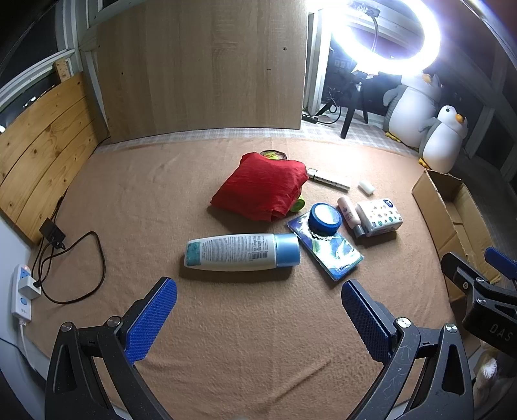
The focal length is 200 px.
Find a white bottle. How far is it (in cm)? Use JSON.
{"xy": [246, 251], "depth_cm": 23.2}
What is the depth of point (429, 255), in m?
0.25
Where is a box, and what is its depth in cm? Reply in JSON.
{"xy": [379, 216], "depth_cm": 26.3}
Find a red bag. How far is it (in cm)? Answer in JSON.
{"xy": [262, 188], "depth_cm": 26.3}
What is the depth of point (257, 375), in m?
0.17
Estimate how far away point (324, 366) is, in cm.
17.3
